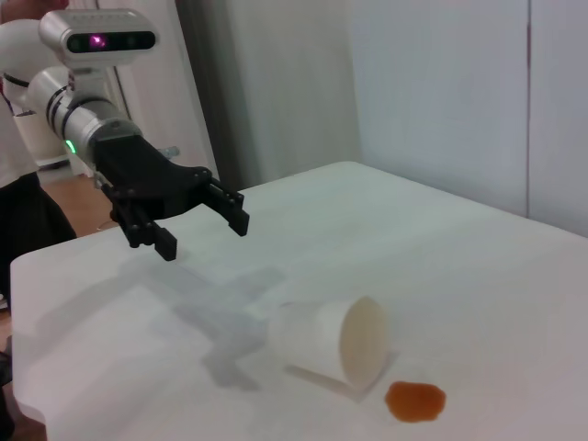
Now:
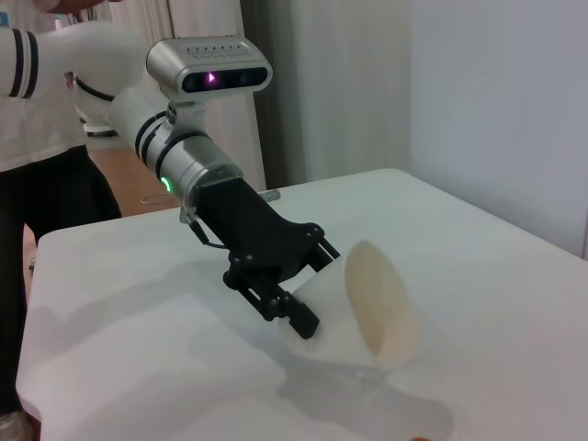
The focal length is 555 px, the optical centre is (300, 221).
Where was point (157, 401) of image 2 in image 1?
[153, 387]
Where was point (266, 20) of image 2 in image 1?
[205, 35]
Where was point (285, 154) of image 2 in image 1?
[238, 164]
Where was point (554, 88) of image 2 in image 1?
[480, 67]
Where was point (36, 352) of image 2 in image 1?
[26, 362]
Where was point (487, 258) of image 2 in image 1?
[440, 228]
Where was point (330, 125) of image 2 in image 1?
[279, 129]
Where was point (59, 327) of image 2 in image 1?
[44, 338]
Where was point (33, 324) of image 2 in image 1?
[18, 339]
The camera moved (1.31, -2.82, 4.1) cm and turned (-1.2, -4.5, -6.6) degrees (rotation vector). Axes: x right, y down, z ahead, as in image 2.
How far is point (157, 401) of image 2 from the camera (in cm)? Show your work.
Same point in image 1: (153, 387)
Lens distortion: small
With the camera's turn undone = (153, 387) rotated by (1.2, 4.5, 6.6) degrees = (183, 356)
Parallax in y = 356 - 401 = -45 px
Pixels from centre = 356 - 221 = 135 px
Depth = (focal length * move down - pixels from centre * move ahead) / parallax = (555 * (-2.82) - 135 * 4.1) / (-45) = (-1565.1 - 553.5) / (-45) = -2118.6 / (-45) = 47.1 cm
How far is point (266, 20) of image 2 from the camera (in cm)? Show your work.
Same point in image 1: (205, 35)
Lens distortion: small
With the camera's turn undone = (205, 35) rotated by (1.2, 4.5, 6.6) degrees = (271, 16)
Parallax in x = 271 - 266 = 5 px, too small to triangulate
Estimated depth ≈ 174.9 cm
